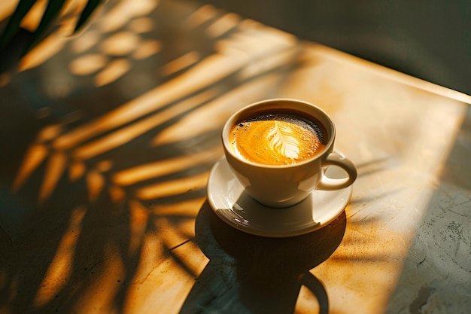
1. Okay, and how long is the cup rim located at (274, 101)?
Around 4.2 inches.
2. What's the minimum gripper opening that fits around the white coffee cup?
Around 3.8 inches.
3. distance the white coffee cup located at (293, 174) and the cup rim located at (274, 101)
Around 4.2 inches.
4. What's your best estimate of how long the white saucer is?
Around 4.9 inches.
